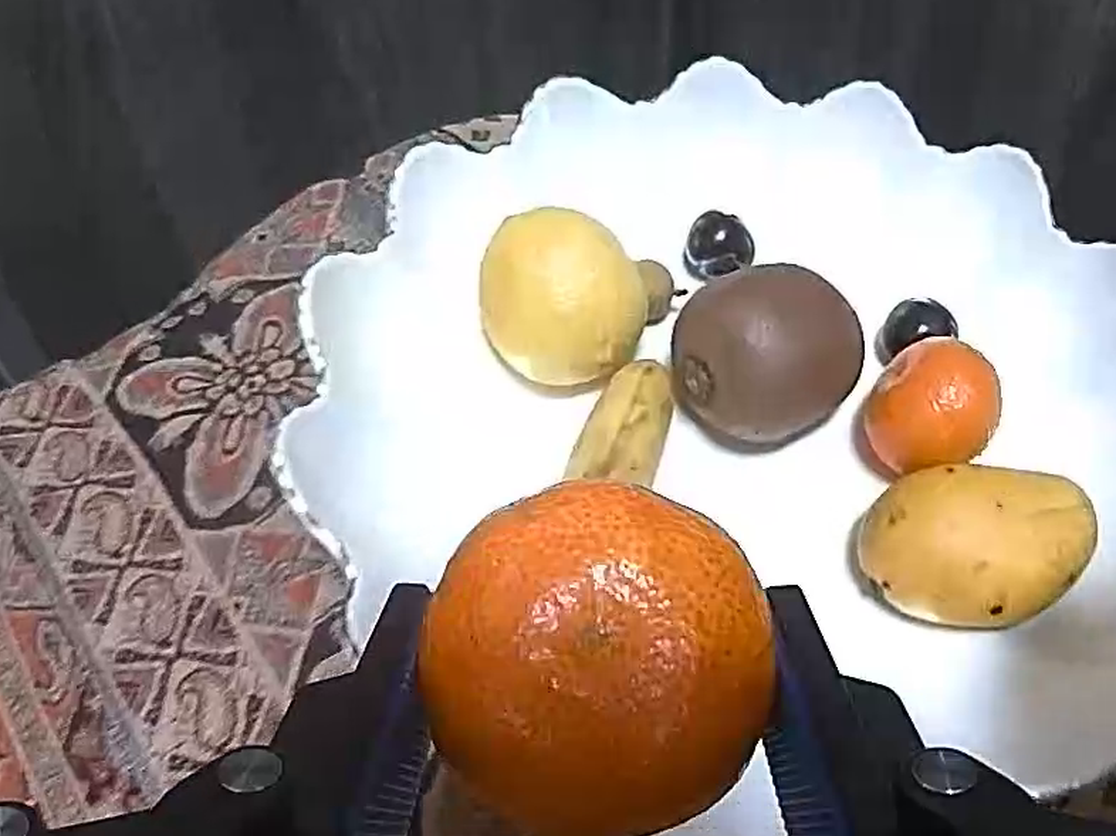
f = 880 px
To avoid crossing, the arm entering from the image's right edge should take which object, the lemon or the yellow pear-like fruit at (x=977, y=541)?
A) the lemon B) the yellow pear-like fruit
B) the yellow pear-like fruit
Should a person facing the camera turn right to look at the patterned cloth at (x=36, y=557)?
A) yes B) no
A) yes
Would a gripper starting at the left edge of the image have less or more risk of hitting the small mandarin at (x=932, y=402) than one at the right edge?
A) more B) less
B) less
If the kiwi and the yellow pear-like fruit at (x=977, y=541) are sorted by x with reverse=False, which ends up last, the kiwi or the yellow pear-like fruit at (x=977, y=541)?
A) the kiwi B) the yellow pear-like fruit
B) the yellow pear-like fruit
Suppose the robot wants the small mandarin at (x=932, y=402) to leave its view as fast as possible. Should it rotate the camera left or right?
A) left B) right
A) left
